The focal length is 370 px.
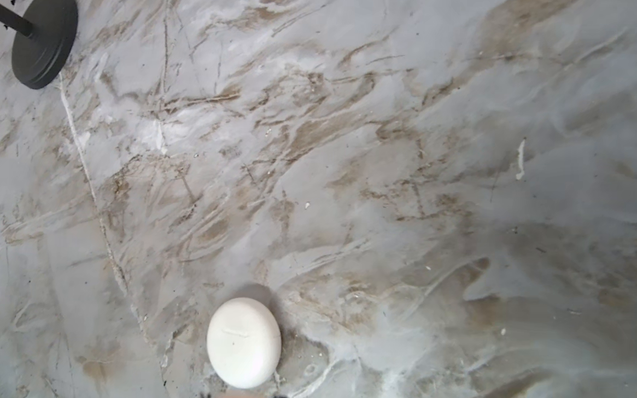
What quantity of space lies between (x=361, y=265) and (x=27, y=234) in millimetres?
362

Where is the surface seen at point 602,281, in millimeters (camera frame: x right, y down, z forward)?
(117, 33, 185)

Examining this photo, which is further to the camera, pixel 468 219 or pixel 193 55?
pixel 193 55

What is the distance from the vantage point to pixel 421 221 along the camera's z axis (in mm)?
214

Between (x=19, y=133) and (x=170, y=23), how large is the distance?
0.818 ft

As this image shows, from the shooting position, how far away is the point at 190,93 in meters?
0.293

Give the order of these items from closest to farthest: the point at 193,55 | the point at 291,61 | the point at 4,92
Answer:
the point at 291,61, the point at 193,55, the point at 4,92

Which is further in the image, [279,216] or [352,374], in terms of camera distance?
[279,216]

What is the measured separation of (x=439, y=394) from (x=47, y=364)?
1.082 ft

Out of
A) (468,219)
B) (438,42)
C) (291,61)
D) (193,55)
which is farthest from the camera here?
(193,55)

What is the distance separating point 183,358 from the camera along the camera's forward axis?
0.811 feet

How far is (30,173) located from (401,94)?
15.54 inches

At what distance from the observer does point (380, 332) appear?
8.23 inches

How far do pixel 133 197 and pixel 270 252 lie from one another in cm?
14.4

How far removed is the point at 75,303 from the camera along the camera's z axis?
0.980 ft

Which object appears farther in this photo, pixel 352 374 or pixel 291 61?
pixel 291 61

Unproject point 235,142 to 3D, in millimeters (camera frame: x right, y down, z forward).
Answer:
(-62, -39, 267)

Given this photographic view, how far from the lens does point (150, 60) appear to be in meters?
0.320

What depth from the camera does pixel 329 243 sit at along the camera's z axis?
228 mm

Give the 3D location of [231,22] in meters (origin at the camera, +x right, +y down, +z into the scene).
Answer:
(-0.071, -0.133, 0.291)

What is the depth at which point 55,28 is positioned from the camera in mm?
369

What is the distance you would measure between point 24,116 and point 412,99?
0.440 m

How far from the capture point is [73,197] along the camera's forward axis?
32.7 cm
